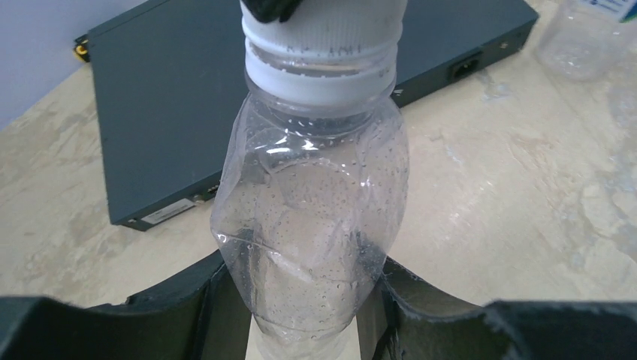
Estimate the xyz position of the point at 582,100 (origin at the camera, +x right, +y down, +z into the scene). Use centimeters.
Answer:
(24.3, -7.6, 30.0)

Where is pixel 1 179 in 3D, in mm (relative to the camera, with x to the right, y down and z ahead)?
(-417, -2, 417)

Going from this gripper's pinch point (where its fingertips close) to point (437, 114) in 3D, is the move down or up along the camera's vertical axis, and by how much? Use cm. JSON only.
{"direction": "up", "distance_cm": 9.2}

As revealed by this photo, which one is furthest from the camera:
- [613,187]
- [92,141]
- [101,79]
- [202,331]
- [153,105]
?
[92,141]

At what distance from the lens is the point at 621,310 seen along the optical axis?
0.108 ft

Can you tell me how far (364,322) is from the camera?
0.105 meters

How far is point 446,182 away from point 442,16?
163 millimetres

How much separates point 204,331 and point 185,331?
0.039 ft

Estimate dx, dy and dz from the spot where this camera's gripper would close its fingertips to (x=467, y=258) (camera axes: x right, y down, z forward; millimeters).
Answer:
(129, 40, 123)

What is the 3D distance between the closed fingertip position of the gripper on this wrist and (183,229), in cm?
23.4

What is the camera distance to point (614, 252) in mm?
252

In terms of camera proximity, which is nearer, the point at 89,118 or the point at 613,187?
the point at 613,187

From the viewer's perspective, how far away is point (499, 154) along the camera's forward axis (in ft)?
0.978

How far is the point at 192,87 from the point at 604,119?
401mm

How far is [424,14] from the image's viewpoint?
31.9 cm

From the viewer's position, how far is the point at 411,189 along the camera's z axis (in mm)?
302

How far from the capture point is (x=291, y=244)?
84 mm

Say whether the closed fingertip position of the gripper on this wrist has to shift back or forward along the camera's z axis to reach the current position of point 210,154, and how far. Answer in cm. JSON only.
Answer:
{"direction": "forward", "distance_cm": 16.2}

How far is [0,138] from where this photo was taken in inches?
17.57

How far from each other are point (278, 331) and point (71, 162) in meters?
0.433

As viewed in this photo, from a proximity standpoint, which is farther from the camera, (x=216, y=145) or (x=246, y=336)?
(x=216, y=145)

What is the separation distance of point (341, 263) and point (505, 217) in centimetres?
24.4

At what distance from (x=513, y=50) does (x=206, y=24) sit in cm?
33.8

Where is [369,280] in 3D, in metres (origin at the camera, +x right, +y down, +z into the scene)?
(0.014, 0.029, 0.096)

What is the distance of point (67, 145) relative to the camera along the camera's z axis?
41.5cm

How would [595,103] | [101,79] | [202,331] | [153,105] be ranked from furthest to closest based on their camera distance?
[101,79] → [153,105] → [595,103] → [202,331]

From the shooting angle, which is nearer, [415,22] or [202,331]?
[202,331]
